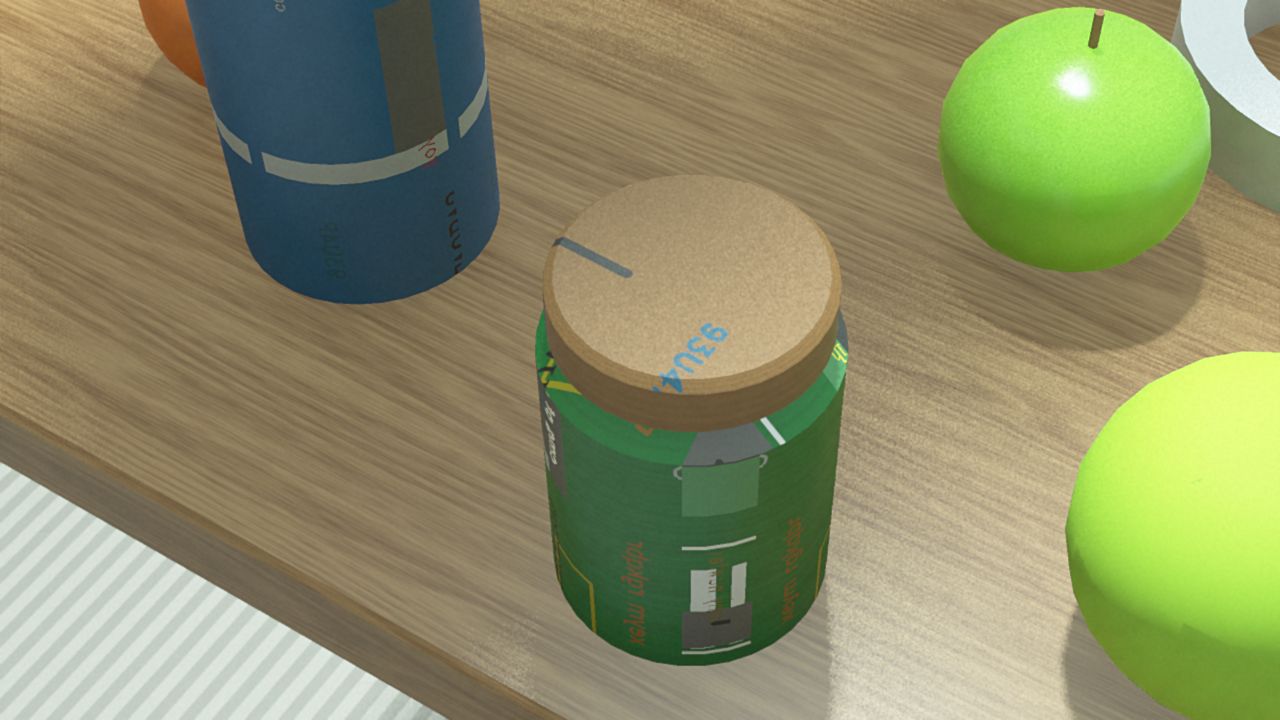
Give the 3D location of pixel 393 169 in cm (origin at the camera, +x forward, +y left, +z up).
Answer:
(44.7, 5.9, 4.5)

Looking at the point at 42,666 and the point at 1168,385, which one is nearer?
the point at 1168,385

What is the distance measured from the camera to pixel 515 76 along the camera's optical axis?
54.4cm

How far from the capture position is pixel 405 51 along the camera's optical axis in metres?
0.424

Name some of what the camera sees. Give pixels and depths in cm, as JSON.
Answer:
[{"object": "jar", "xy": [691, 415], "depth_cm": 34.6}]

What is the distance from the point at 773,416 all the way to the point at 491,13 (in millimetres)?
246

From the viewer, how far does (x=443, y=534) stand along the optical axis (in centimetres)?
43.9

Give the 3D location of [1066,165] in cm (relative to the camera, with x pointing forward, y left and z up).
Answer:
(44.6, -10.1, 4.6)

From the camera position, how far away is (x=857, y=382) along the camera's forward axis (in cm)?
46.7

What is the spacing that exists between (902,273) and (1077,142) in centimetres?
6.5

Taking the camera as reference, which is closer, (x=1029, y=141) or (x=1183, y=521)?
(x=1183, y=521)

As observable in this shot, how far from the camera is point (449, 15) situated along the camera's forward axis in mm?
429

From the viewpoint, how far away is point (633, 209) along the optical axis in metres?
0.370

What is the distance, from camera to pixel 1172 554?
361 millimetres

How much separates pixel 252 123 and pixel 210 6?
0.107 feet

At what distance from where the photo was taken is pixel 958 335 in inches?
18.76

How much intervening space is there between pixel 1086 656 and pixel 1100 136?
12.2cm

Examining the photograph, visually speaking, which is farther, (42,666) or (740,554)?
(42,666)
